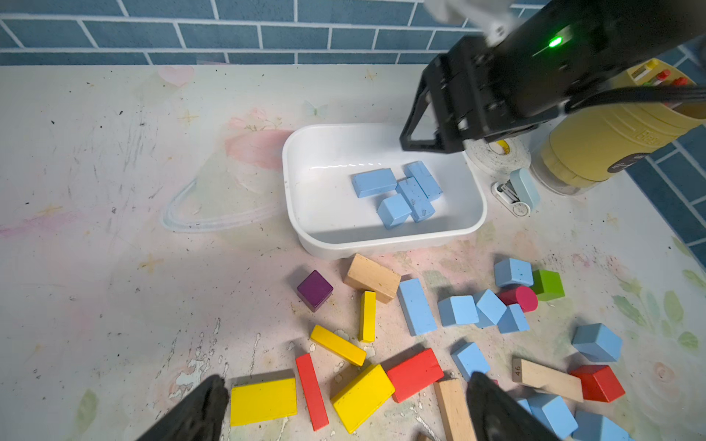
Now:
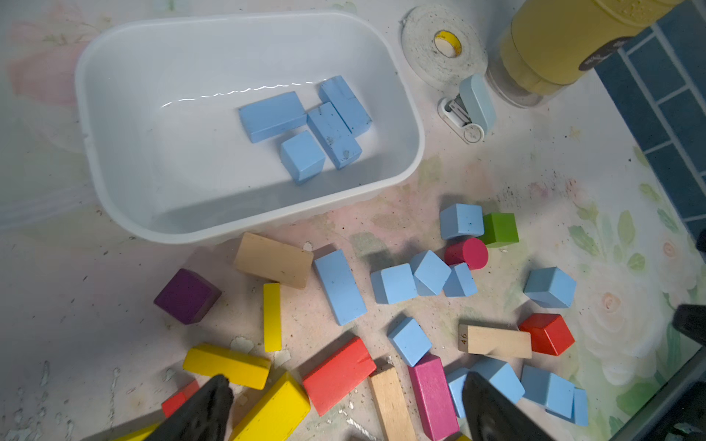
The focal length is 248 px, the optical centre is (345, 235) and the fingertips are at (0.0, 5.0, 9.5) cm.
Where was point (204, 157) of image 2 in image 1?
[327, 203]
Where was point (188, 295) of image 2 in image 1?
[318, 288]
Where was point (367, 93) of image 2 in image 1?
[440, 173]
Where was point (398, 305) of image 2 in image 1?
[459, 331]
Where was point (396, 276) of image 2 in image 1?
[462, 303]
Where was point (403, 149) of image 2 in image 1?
[468, 212]
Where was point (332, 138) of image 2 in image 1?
[414, 200]
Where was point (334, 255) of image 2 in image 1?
[413, 282]
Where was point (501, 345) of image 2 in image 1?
[552, 382]
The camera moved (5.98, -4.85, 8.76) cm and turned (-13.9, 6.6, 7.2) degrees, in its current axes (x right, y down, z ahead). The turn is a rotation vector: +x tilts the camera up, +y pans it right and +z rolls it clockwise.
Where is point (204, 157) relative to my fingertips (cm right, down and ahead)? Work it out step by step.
Same point in image 1: (327, 203)
Lens distortion: small
Without the rotation = (327, 203) rotated by (13.9, -6.6, -7.2) degrees = (288, 142)
Parallax in x = 288 - 204 = 84 px
Pixels from centre = 288 - 345 = -57 px
Depth = (focal length * move right - pixels from centre * move ahead) / parallax = (248 * 5.98 - (-57) * 8.76) / 84 = (1483.04 - (-499.32)) / 84 = 1982.36 / 84 = 23.6 cm
Right of the camera ~ -13.4 cm
Down from the camera ~ -7.0 cm
From the fingertips = (right, down, depth) - fingertips = (-13.4, -7.0, 23.6) - (0.0, 5.0, 9.5) = (-13.4, -12.0, 14.1) cm
Between the fingers? no
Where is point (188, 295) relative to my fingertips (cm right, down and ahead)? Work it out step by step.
Same point in image 1: (318, 288)
Lens distortion: small
Without the rotation = (318, 288) rotated by (13.9, -6.6, -7.2) degrees = (293, 232)
Parallax in x = 293 - 188 = 105 px
Pixels from centre = 293 - 345 = -52 px
Depth = (focal length * move right - pixels from centre * move ahead) / parallax = (248 * 5.98 - (-52) * 8.76) / 105 = (1483.04 - (-455.52)) / 105 = 1938.56 / 105 = 18.5 cm
Right of the camera ~ -11.7 cm
Down from the camera ~ 4.2 cm
From the fingertips = (right, down, depth) - fingertips = (-11.7, 4.2, 18.5) - (0.0, 5.0, 9.5) = (-11.7, -0.8, 9.0) cm
Between the fingers? no
